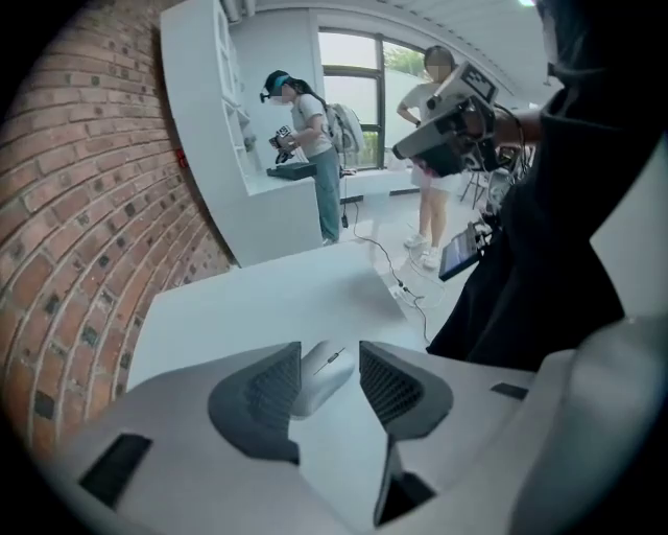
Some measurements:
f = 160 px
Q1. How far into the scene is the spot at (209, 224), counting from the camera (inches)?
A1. It's 30.4 inches away.

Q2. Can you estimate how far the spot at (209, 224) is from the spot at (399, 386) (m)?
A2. Around 1.083 meters.

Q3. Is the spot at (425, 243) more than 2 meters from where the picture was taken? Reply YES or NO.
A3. NO

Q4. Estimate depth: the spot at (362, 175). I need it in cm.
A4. I'd say 216.6 centimeters.

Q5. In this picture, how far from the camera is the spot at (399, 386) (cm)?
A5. 6.9 centimeters from the camera.

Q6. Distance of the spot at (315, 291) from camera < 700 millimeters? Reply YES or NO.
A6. YES

